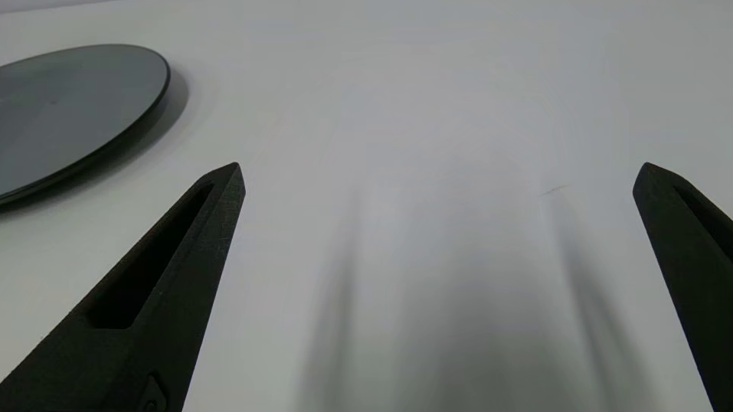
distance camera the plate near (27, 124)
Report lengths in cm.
37.9
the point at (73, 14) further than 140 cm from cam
No.
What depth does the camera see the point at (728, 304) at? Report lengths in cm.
9.0
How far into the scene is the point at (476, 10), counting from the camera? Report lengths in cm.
45.3
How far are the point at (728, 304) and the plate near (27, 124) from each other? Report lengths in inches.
17.3
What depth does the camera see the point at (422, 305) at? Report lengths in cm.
22.7
